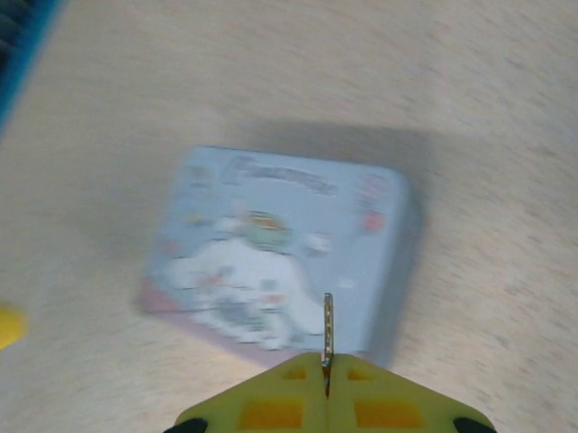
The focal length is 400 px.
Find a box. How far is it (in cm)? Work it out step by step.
Position in the image: (266, 232)
Endpoints: (258, 360), (304, 158)
Size in pixels = sqrt((304 - 258)**2 + (360 - 158)**2) = 207 px
Real size ~ 12.4 cm
Depth = focal length * real size / size in pixels = 400 * 12.4 / 207 = 24.0 cm
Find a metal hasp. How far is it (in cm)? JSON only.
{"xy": [327, 360], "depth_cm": 8.5}
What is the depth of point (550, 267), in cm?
24.7
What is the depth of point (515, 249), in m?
0.258
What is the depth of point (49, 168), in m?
0.504
